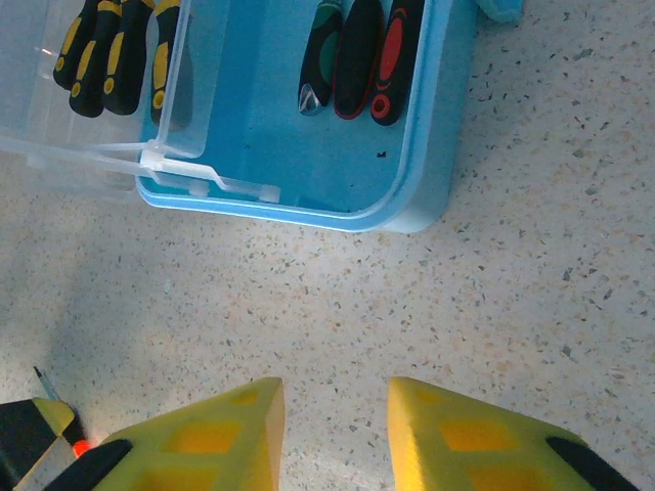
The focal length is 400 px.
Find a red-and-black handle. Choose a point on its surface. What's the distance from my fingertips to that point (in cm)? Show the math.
Where the fingertips would meet: pixel (334, 398), depth ≈ 9.3 cm
Red-and-black handle: pixel (362, 35), depth ≈ 21.0 cm
Ahead = object depth - fingertip depth = 21.0 - 9.3 = 11.7 cm
Right of the fingertips ≈ 1.6 cm
Down from the fingertips ≈ -14.8 cm
Total distance = √(ahead² + right² + down²) = √(11.7² + 1.6² + (-14.8)²) = 18.9 cm
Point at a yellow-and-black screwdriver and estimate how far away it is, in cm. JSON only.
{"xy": [80, 31], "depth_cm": 21.7}
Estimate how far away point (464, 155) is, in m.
0.194
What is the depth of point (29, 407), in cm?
29.4
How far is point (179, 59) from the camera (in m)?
0.159
